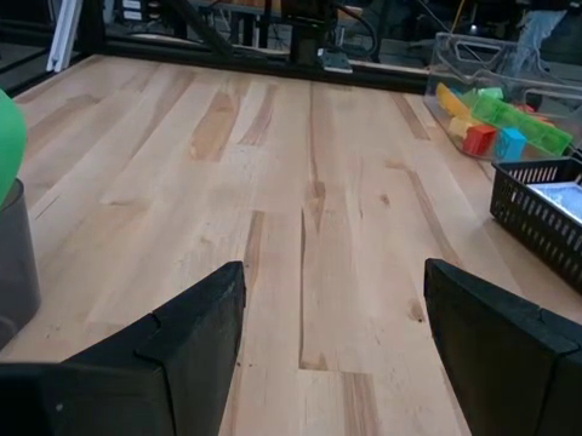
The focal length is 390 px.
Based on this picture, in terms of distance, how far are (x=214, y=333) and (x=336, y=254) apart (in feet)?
0.837

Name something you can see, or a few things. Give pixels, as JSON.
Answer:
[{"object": "black mesh basket", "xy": [580, 247]}]

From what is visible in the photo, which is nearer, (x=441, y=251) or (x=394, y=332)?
(x=394, y=332)

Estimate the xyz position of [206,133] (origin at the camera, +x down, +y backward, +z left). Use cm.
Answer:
(-10.1, -47.4, 10.0)

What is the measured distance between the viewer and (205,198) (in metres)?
0.373

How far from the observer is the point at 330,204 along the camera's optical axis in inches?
15.10

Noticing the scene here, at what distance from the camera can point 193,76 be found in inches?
24.99

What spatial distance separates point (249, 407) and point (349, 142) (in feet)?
1.168

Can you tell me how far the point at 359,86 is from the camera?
2.257 feet

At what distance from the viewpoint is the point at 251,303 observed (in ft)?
0.917

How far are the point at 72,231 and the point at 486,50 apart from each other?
66.0 centimetres

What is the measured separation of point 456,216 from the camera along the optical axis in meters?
0.392

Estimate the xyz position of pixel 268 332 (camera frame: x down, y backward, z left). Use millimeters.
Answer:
(76, -262, 15)

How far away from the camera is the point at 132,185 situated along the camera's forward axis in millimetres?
375

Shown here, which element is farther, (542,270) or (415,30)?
(415,30)

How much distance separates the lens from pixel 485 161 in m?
0.496

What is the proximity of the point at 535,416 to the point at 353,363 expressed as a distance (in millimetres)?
190

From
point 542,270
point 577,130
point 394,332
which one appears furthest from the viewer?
point 577,130
